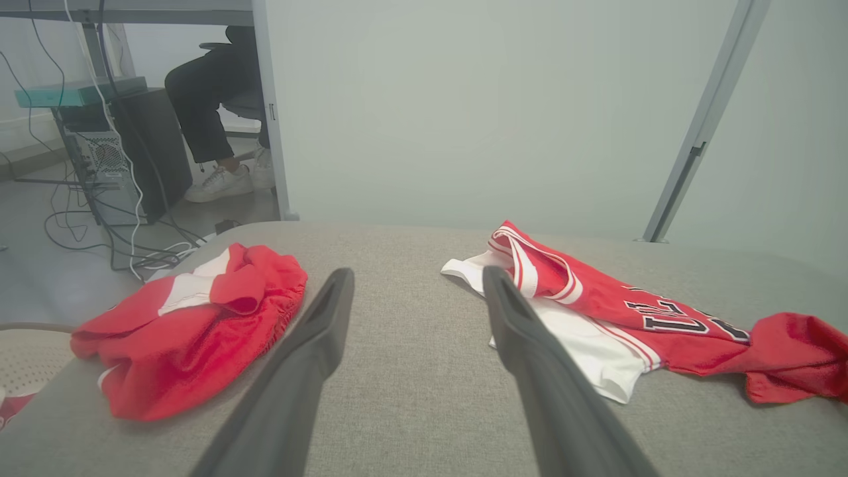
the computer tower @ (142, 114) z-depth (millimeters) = 1216
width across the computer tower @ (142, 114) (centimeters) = 43
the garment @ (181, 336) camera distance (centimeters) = 23
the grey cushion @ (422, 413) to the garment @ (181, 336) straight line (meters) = 0.19
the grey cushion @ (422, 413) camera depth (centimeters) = 25
